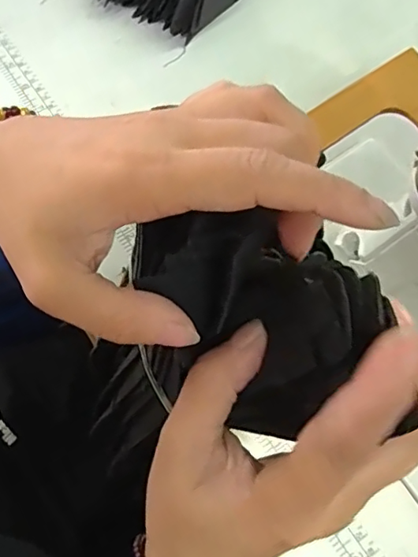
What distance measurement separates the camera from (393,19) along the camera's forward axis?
19.71 inches

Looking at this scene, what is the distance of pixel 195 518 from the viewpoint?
195 mm

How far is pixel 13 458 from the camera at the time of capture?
43.5cm

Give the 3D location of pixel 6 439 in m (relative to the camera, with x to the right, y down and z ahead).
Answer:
(-0.174, 0.134, 0.442)

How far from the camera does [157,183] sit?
0.15 m

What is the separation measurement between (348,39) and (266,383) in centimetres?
38.7

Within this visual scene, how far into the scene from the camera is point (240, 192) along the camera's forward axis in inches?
6.04

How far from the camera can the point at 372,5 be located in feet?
1.65

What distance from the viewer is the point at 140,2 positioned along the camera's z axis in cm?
43.6

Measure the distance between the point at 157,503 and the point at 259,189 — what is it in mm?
128

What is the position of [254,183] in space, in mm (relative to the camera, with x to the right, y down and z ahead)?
(11, -27, 151)

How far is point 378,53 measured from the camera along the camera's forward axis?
0.48 meters

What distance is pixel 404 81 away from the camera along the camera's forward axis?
1.437 ft

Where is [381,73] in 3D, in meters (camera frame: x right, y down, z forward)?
(0.133, -0.166, 0.442)
